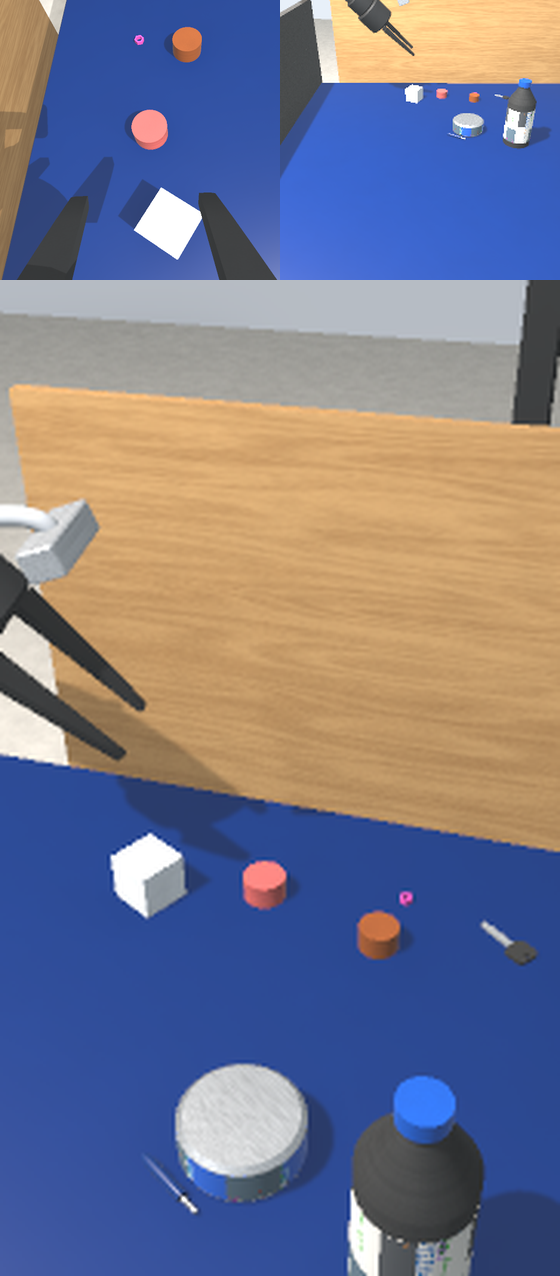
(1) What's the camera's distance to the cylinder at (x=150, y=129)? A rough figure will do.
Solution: About 310 mm.
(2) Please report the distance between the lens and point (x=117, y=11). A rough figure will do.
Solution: About 394 mm.
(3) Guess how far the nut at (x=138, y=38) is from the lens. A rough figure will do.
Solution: About 373 mm.
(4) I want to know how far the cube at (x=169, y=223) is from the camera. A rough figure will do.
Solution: About 257 mm.
